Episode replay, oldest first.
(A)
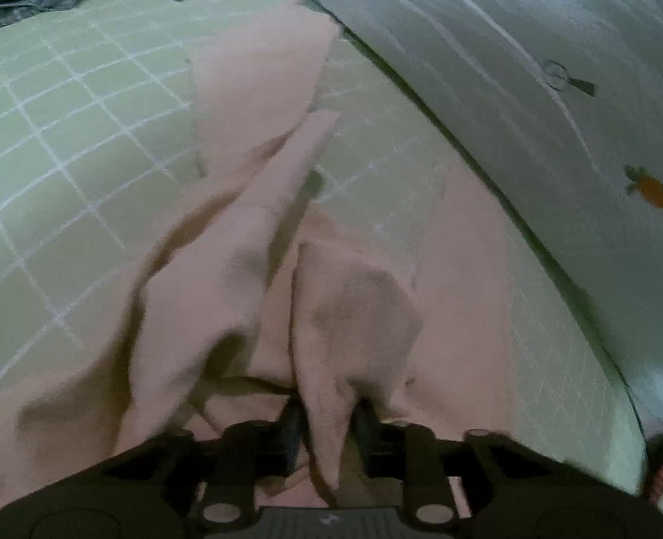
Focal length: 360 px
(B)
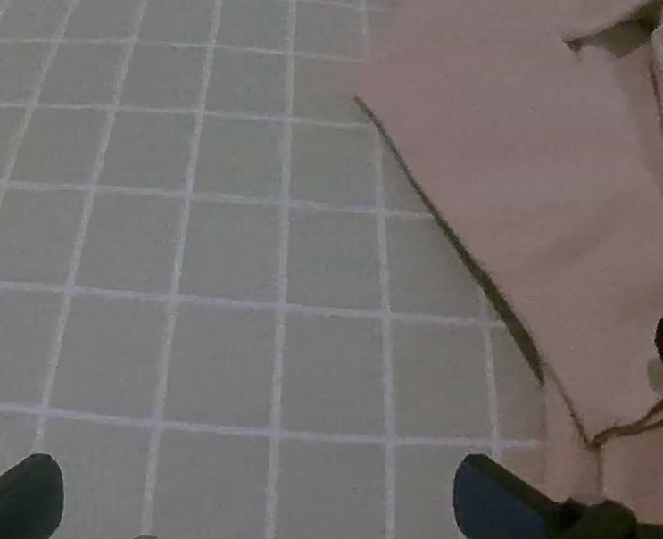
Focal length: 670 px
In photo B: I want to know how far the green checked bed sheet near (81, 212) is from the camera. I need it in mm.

249 millimeters

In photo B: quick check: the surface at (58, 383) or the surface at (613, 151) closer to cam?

the surface at (58, 383)

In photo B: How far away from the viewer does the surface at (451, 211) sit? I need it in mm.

277 millimeters

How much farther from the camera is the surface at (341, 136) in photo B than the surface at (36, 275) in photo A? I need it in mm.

149 millimeters

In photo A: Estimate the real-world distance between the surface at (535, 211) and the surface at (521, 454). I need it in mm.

364 millimeters

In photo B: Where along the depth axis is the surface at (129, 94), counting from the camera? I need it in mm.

287 millimeters

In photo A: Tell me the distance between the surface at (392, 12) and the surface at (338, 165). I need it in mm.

221 millimeters

